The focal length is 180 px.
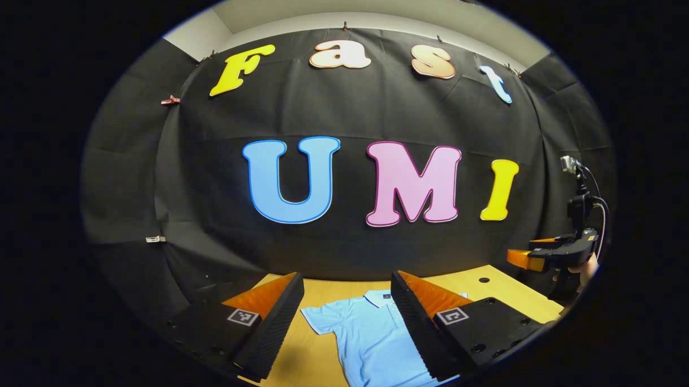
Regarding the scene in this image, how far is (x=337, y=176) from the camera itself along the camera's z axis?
56.3 cm

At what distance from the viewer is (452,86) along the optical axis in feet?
1.67

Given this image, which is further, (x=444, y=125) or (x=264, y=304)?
(x=444, y=125)

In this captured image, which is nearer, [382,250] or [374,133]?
[374,133]

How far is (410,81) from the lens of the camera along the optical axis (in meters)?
0.52

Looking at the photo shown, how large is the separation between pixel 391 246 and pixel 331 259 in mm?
227

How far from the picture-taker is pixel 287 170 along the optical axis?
557mm

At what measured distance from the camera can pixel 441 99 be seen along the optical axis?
1.724ft

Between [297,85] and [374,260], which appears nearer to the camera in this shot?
[297,85]

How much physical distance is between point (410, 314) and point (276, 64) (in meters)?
0.85

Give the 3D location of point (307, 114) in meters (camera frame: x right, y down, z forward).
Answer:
(-0.122, -0.292, 0.536)

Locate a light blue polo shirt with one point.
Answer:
(370, 336)

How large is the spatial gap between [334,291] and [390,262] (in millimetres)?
251

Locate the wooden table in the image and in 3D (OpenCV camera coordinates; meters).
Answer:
[325,291], at (-0.077, 0.426, 0.602)

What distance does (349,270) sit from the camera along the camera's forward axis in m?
0.66

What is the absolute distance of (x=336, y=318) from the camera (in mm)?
435

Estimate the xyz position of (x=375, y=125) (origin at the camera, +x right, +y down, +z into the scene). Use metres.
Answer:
(0.098, -0.251, 0.546)

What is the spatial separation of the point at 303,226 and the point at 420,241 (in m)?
0.42

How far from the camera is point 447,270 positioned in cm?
64.0
